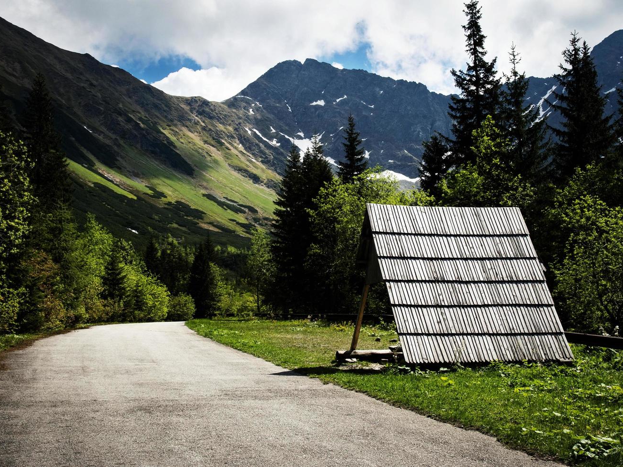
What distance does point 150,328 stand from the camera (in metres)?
40.1

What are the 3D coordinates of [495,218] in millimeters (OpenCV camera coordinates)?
(6297, -513, 15085)

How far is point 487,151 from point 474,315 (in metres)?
22.8

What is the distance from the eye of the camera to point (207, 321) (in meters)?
44.5

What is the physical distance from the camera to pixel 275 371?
13.2m

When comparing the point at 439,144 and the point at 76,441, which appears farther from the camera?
the point at 439,144

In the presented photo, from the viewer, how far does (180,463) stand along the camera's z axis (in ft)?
18.4

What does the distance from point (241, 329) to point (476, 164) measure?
68.5 feet

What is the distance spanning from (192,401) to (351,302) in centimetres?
2900

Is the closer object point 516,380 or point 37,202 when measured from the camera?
point 516,380

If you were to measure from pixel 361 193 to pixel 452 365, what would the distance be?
27580 mm

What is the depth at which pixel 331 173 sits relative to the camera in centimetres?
4580

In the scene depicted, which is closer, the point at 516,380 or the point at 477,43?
the point at 516,380

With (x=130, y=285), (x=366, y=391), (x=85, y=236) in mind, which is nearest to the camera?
(x=366, y=391)

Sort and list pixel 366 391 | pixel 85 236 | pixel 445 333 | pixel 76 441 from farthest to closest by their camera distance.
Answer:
pixel 85 236 > pixel 445 333 > pixel 366 391 > pixel 76 441

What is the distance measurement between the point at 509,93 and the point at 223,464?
37842mm

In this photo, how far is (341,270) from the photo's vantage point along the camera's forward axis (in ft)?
118

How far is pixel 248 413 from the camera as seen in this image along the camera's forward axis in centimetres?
803

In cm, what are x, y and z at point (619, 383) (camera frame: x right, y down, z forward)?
(692, 337, 981)

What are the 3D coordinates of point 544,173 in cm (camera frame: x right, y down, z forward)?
(1939, -502, 3663)

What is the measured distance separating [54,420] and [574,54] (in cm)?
4092

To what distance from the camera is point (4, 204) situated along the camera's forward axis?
59.2ft

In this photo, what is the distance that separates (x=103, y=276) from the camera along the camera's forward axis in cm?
6473
